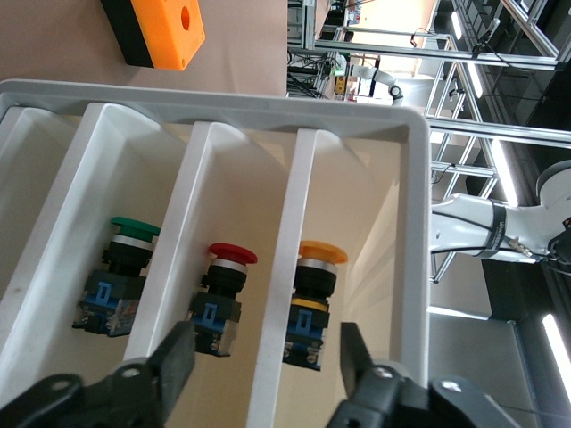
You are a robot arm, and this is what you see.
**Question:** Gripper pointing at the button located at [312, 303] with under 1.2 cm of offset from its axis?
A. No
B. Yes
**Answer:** A

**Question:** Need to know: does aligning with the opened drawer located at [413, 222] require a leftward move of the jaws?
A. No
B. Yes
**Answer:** A

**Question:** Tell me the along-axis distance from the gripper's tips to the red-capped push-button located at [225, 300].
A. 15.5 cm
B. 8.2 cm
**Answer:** B

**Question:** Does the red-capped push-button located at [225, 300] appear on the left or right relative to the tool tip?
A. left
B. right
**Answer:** A

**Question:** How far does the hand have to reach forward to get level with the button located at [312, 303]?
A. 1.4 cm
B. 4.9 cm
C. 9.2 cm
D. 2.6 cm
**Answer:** B

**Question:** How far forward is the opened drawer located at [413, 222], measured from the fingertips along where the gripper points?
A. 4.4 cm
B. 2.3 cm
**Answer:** B

